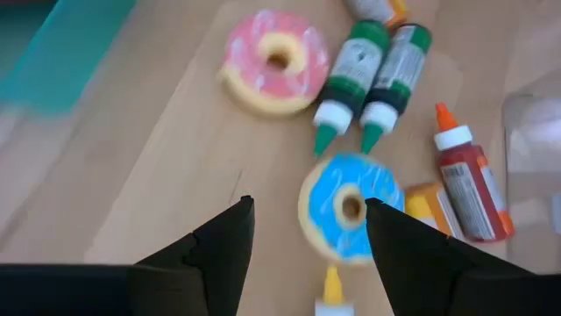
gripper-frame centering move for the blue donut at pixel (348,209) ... 1 in right, then 2 in down.
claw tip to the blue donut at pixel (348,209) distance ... 4 in.
